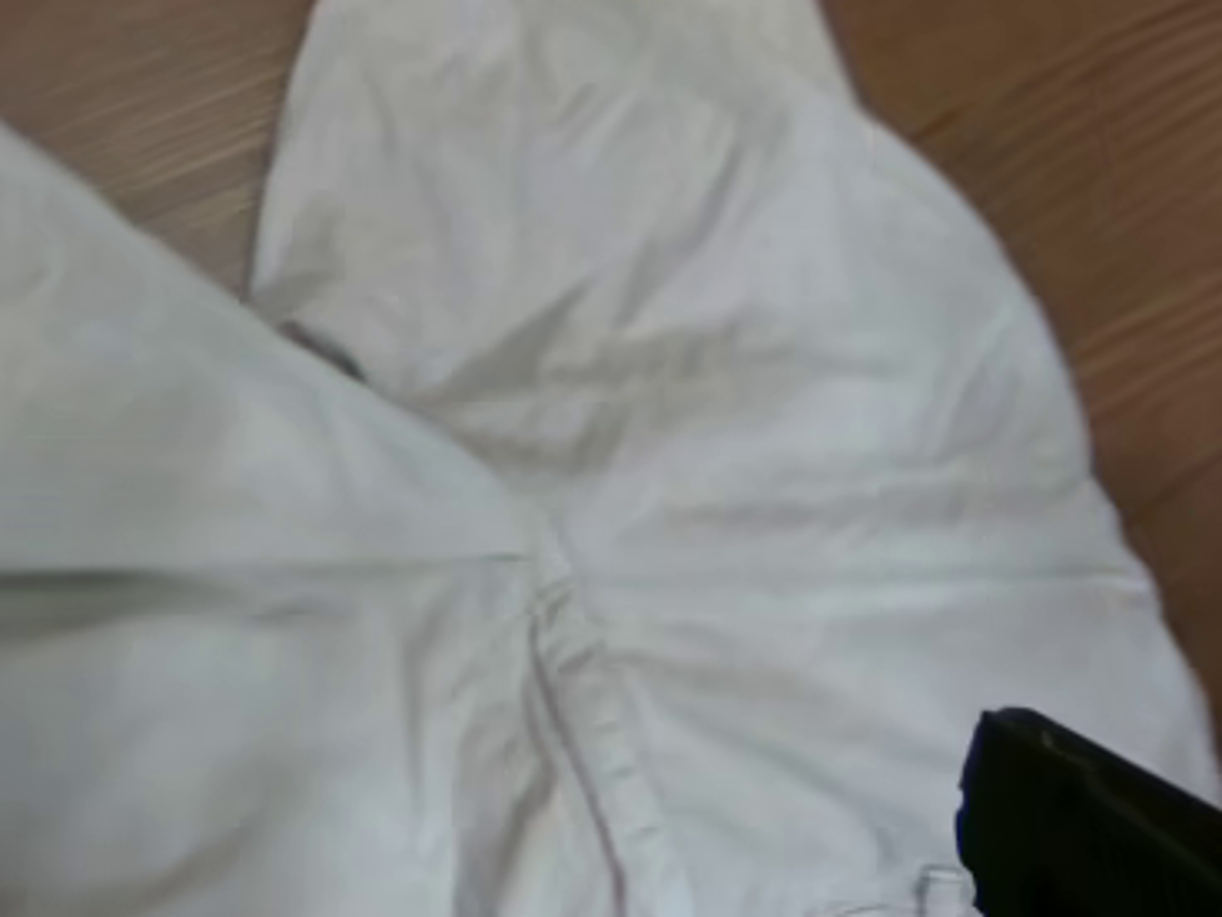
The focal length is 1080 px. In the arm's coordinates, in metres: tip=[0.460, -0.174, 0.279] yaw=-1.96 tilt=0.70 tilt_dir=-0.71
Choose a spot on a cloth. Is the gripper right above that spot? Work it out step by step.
Cloth: pixel (469, 642)
Going straight down, the gripper lands at: (232, 630)
Error right in the image ≈ 0.084 m
Error up in the image ≈ -0.004 m
Image right, in the arm's axes = (cos(yaw), sin(yaw)) = (cos(-1.96), sin(-1.96)) = (-0.379, -0.925)
Image up, in the arm's axes = (-sin(yaw), cos(yaw)) = (0.925, -0.379)
Move = error right × image right + error up × image up = 0.084 × (-0.379, -0.925) + (-0.004) × (0.925, -0.379) = (-0.036, -0.076) m
New position = tip + move = (0.460, -0.174) + (-0.036, -0.076) = (0.424, -0.250) m
Length of the move = √((-0.036)² + (-0.076)²) = 0.084 m
Lined up (within 0.02 m)? 0.084 ≥ 0.02, so no
